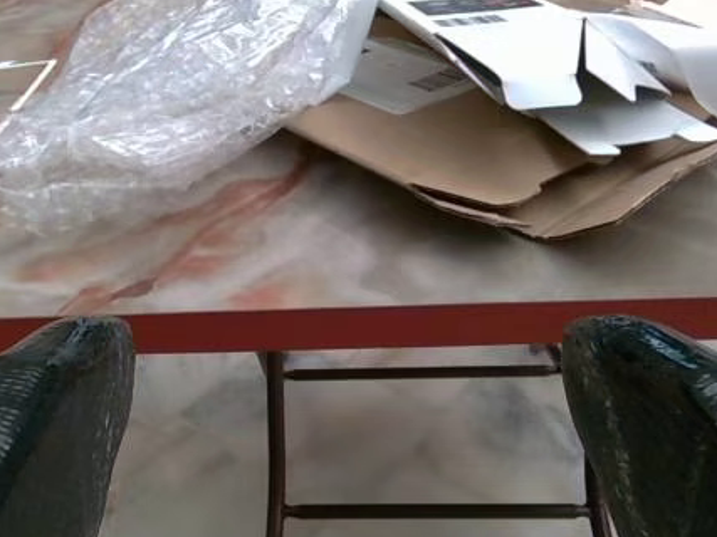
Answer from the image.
How much extra depth does point <496, 448> have over point <293, 302>? Tell me briefly.
Point <496, 448> is farther by 33.3 inches.
Which object has the greater depth, point <375, 141> or point <643, 331>? Tell me briefly.
Farther: point <375, 141>
What's the length of the vector from point <293, 302> to point <643, 331>? Tell me briefly.
I'd say 5.6 inches.
